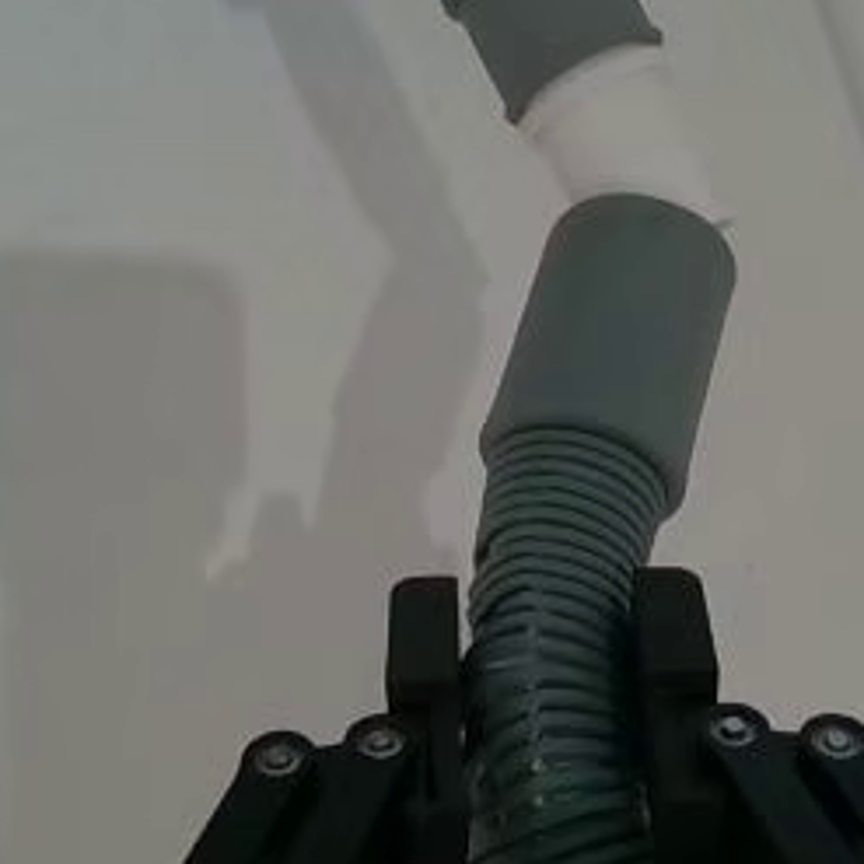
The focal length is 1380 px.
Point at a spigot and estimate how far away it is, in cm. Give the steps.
Location: (627, 131)
Edge pixels: (558, 175), (687, 129)
Size in pixels = sqrt((687 - 558)^2 + (175 - 129)^2) = 137 px
Physical size: about 1.8 cm
Depth = focal length * physical size / size in pixels = 1380 * 1.8 / 137 = 18.1 cm
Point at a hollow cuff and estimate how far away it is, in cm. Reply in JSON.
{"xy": [624, 341], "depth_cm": 17.1}
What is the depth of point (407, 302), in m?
0.284
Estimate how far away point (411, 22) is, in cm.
30.9
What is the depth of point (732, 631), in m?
0.297
